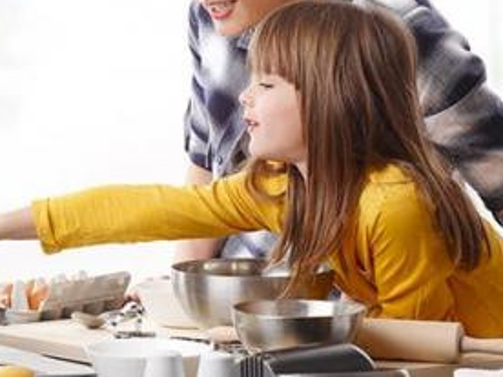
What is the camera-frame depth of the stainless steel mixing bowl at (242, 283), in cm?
235.9
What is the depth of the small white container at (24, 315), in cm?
256.1
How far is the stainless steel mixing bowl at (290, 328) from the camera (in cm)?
212.1
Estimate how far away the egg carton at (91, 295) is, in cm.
263.1
